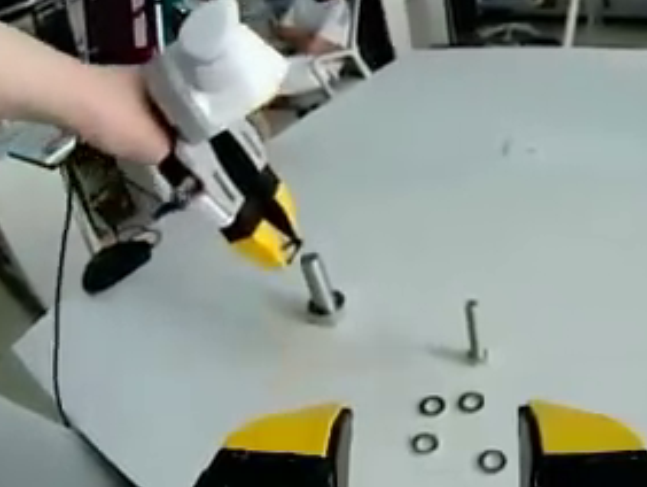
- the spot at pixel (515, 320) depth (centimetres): 36.3
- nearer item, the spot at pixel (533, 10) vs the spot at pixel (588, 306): spot at pixel (588, 306)
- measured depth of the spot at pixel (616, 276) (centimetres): 36.2
